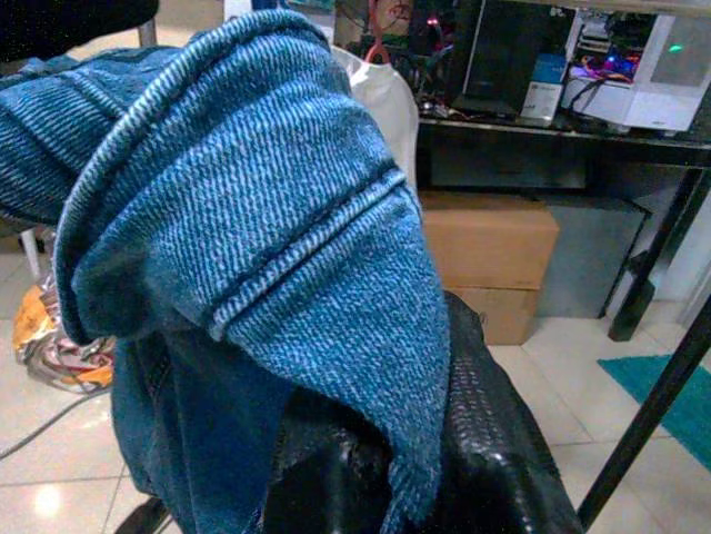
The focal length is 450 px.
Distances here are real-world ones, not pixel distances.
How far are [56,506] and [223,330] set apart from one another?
1.05 m

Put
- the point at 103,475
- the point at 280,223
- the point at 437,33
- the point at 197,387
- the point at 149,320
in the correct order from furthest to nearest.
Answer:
the point at 437,33 > the point at 103,475 > the point at 197,387 > the point at 149,320 > the point at 280,223

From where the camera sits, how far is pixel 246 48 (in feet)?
0.22

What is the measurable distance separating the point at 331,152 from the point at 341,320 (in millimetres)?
26

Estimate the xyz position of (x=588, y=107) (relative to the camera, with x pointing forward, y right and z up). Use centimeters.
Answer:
(112.0, 58.9, 39.3)

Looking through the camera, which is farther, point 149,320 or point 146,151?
point 149,320

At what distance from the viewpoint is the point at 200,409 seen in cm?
11.0

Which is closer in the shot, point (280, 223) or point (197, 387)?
point (280, 223)

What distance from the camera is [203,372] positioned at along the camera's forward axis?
0.10 metres

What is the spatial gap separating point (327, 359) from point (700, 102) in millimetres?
1317

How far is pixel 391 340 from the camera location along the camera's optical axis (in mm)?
60

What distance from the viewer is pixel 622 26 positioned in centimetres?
112.2

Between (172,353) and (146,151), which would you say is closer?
(146,151)

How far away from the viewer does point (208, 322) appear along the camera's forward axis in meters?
0.07

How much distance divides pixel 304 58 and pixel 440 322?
0.156ft

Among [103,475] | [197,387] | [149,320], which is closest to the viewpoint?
[149,320]

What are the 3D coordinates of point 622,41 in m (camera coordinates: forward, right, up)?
(1.122, 0.677, 0.560)

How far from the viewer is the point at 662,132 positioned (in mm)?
1085

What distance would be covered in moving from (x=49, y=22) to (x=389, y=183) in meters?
0.10

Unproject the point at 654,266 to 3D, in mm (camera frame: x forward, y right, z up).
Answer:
(1270, 858, -10)

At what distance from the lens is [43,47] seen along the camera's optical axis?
4.32 inches

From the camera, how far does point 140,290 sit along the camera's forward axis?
7.7 centimetres
